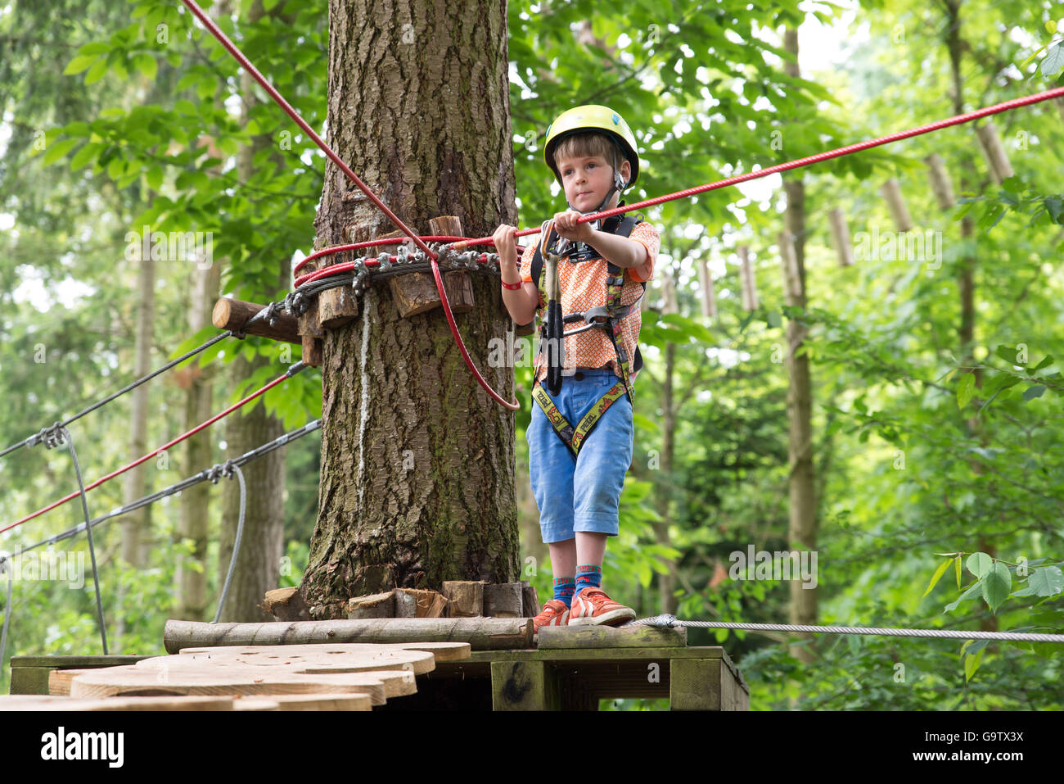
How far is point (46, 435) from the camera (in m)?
3.924
